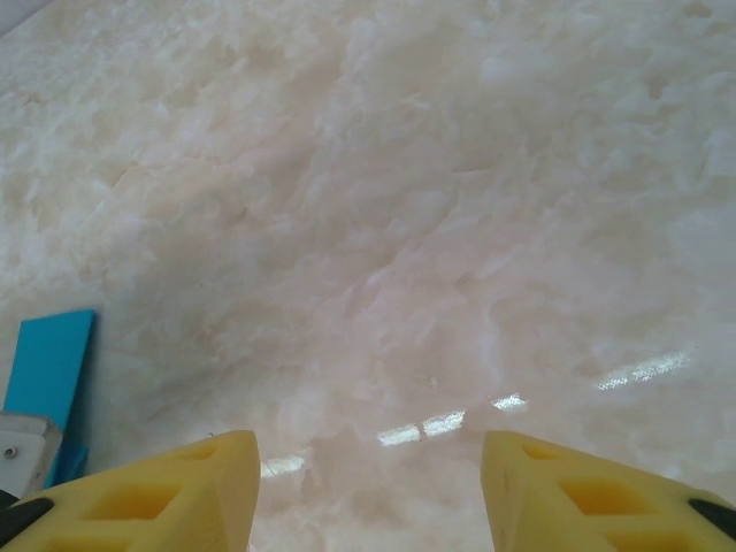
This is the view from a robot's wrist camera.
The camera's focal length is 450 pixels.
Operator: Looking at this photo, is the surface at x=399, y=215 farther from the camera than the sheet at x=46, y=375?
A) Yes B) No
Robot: B
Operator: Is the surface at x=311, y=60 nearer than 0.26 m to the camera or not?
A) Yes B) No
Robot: B
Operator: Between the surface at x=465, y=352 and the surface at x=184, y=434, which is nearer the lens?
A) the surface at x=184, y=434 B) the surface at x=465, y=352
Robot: B
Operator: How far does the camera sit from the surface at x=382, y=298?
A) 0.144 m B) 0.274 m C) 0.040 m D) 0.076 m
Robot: B
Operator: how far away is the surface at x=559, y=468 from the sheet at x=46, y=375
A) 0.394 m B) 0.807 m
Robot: A
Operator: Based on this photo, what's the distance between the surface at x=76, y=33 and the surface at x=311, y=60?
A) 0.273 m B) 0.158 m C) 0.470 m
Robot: A
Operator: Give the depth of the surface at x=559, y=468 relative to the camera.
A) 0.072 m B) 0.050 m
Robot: A
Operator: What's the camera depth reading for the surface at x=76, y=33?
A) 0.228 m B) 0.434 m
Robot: B
